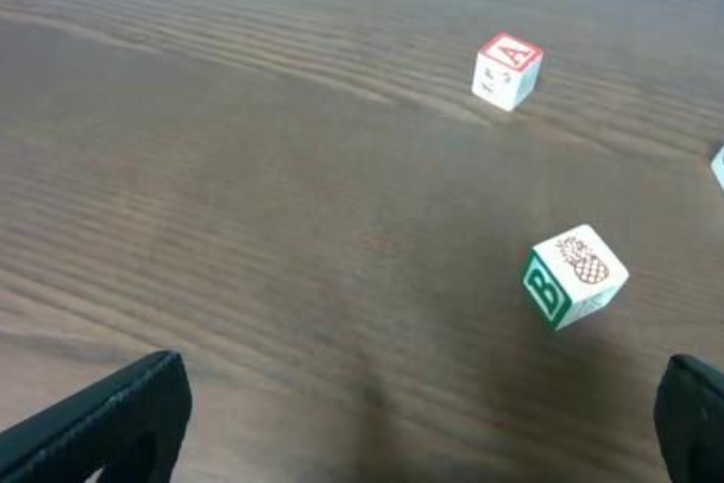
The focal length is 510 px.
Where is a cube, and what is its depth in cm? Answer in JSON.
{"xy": [574, 270], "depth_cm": 21.2}
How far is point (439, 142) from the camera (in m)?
0.297
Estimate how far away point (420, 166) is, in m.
0.284
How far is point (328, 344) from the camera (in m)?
0.217
